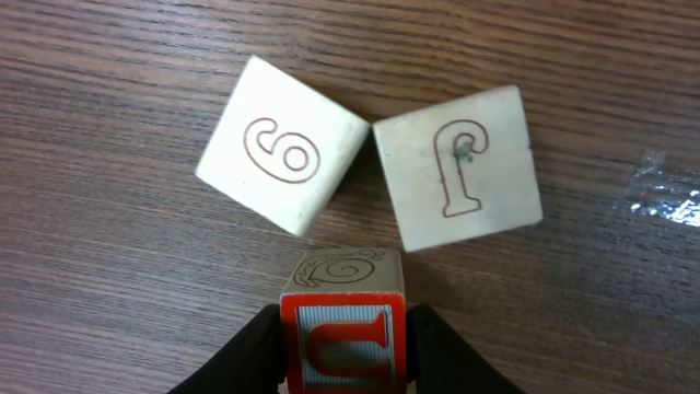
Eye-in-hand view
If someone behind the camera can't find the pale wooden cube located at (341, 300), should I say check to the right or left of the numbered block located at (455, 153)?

left

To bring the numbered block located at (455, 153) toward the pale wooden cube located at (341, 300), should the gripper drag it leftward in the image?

yes

